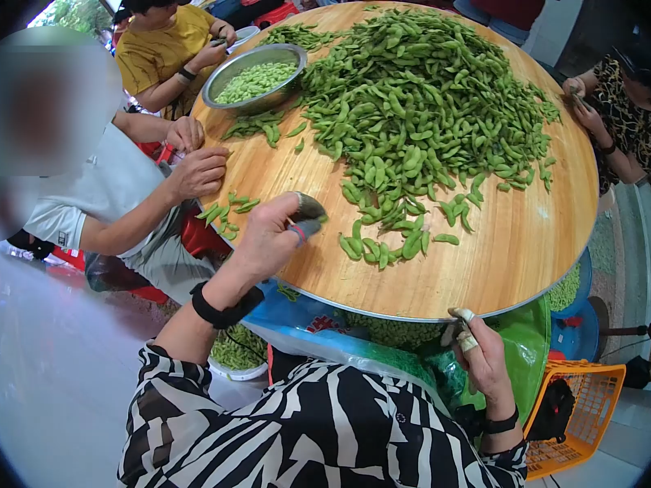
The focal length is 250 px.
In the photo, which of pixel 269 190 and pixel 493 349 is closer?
pixel 493 349

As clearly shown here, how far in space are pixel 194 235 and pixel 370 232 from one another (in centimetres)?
68.9

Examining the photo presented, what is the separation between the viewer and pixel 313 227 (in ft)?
1.007

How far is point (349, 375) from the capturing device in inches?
9.94

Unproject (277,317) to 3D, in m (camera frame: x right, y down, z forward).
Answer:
(-0.098, 0.148, 0.487)

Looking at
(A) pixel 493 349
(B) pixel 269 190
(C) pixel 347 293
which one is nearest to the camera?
(A) pixel 493 349

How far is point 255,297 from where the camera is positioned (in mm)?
340

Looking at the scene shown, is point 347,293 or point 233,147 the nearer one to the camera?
point 347,293

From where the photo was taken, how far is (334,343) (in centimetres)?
36.3

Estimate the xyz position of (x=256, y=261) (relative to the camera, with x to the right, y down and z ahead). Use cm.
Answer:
(-7.5, 1.8, 26.4)

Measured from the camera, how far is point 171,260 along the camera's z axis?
0.652 m

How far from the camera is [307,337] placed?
37.9 centimetres

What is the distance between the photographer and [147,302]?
4.061 ft

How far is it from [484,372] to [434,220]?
242 mm

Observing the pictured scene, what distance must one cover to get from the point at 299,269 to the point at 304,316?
15.4 centimetres

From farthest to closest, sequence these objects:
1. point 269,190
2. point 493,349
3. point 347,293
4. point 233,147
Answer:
point 233,147 → point 269,190 → point 347,293 → point 493,349

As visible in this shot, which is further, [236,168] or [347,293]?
[236,168]

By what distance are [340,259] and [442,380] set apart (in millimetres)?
334

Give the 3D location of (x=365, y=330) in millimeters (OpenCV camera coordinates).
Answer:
(86, 185, 510)

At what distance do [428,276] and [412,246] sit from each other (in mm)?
52

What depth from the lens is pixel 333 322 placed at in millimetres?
496

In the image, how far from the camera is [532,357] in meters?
0.337

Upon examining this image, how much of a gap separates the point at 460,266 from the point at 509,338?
0.247 m
